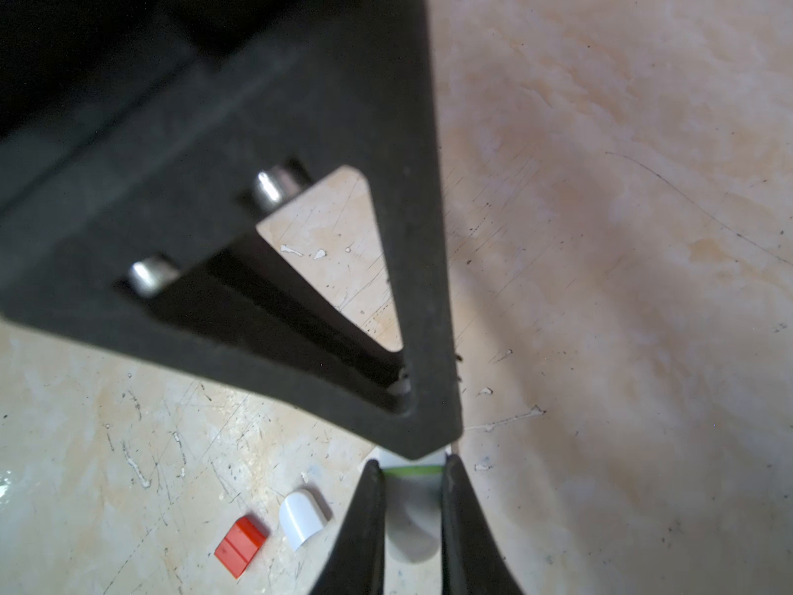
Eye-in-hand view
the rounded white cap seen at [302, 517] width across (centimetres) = 1.9
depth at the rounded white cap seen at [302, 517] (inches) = 6.2
